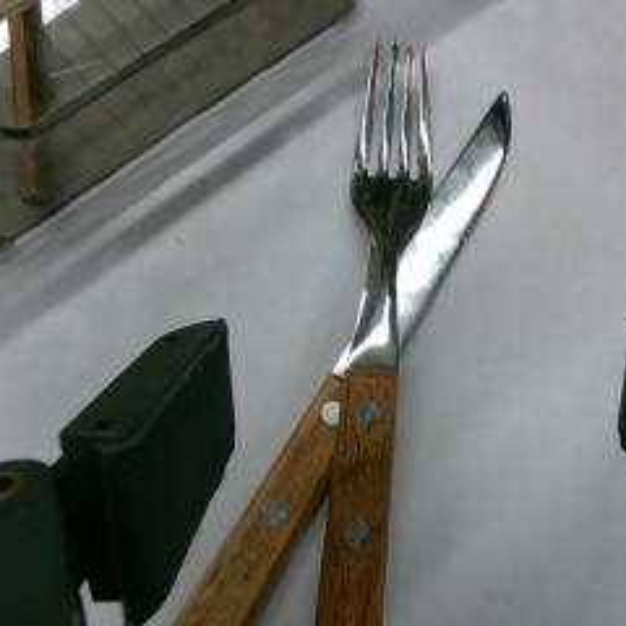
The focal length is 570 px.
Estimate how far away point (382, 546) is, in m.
0.131
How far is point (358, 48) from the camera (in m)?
0.188
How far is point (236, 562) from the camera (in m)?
0.132
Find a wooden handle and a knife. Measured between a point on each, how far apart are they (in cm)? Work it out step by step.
Wooden handle: at (353, 556), depth ≈ 13.0 cm
Knife: at (238, 577), depth ≈ 13.1 cm
Difference across the image ≈ 2.7 cm
Depth difference = 13.1 − 13.0 = 0.1 cm
Straight-line distance = √(difference across the image² + depth difference²) = √(2.7² + 0.1²) = 2.7 cm
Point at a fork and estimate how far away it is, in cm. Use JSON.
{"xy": [392, 178], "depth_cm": 17.2}
